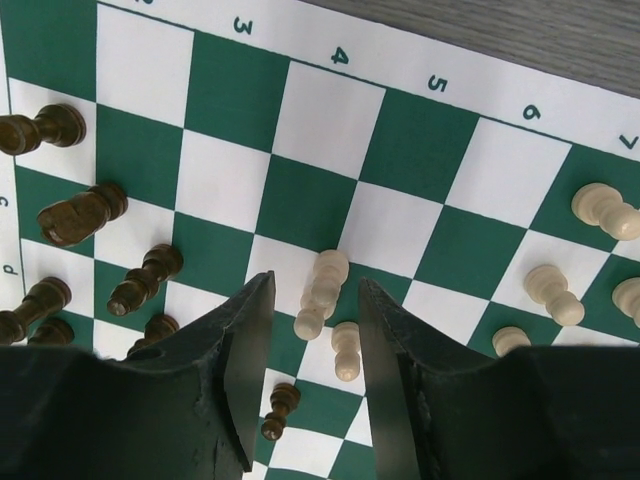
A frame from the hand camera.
the point at 285,261 distance from viewpoint:
18cm
the point at 483,284 depth (from camera):
17cm
the point at 327,333 or the point at 260,81 in front:
the point at 260,81
lens-to-point at 469,113 distance:
15cm
